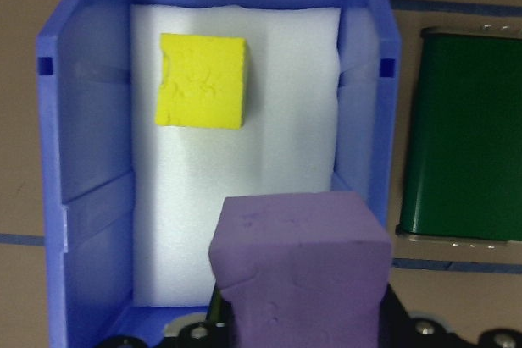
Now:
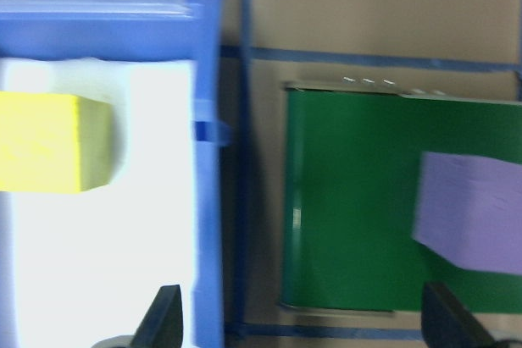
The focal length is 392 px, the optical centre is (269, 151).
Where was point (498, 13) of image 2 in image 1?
out of view
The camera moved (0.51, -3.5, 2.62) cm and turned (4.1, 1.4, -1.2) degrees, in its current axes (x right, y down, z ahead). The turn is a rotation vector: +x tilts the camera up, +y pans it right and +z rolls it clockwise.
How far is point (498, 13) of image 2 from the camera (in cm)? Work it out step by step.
Same point in image 1: out of view, so can't triangulate
Estimated depth ≈ 33.3 cm
